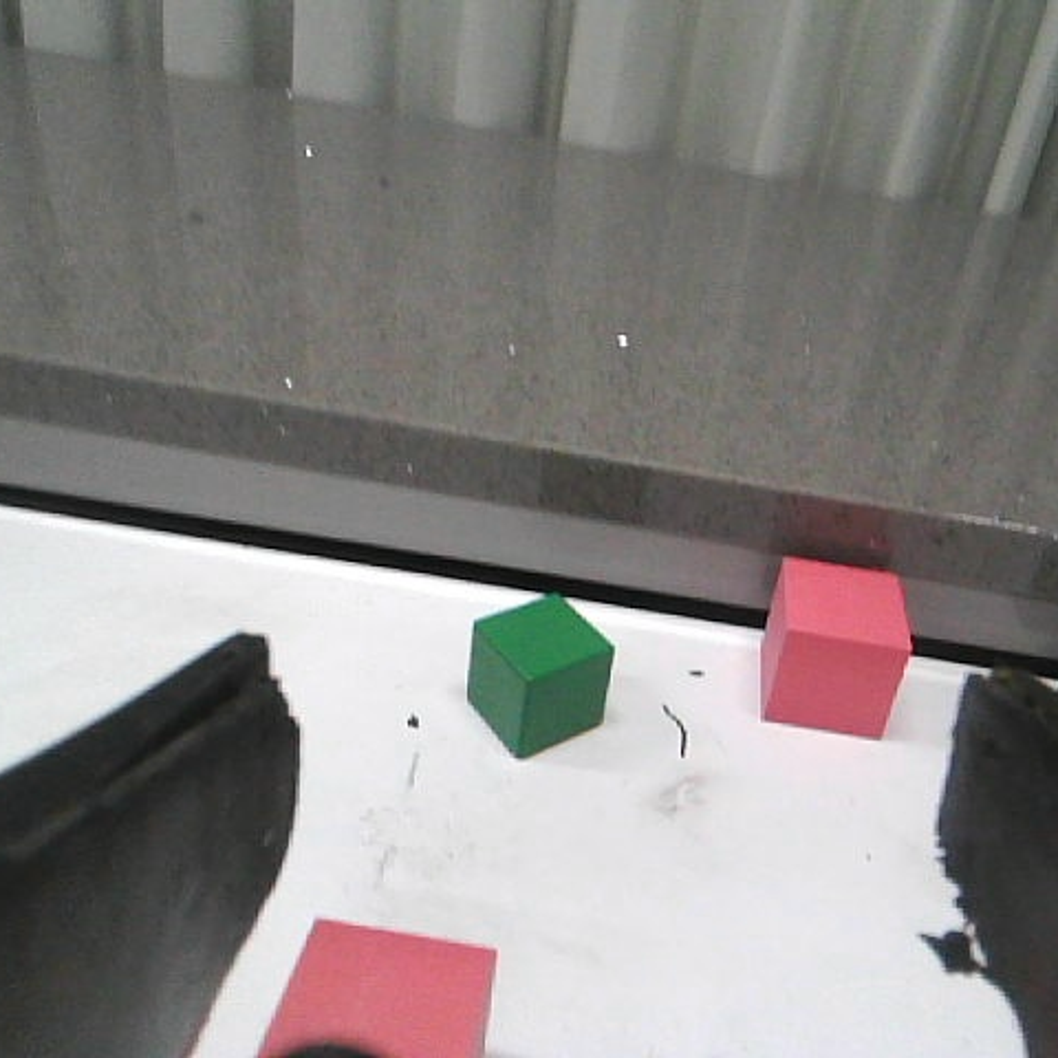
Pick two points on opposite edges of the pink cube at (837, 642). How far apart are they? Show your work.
Actual span ~ 8.1 cm
Edge pixels: (822, 729), (850, 568)
Apparent span = sqrt((850 - 822)**2 + (729 - 568)**2) = 163 px
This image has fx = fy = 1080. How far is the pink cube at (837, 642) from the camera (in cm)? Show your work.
Distance = focal length * actual span / apparent span = 1080 * 8.1 / 163 = 53.7 cm
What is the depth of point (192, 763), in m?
0.09
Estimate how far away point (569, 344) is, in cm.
66.6
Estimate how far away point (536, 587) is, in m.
0.60
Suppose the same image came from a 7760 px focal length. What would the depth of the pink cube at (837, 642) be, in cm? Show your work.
Distance = focal length * actual span / apparent span = 7760 * 8.1 / 163 = 385.6 cm
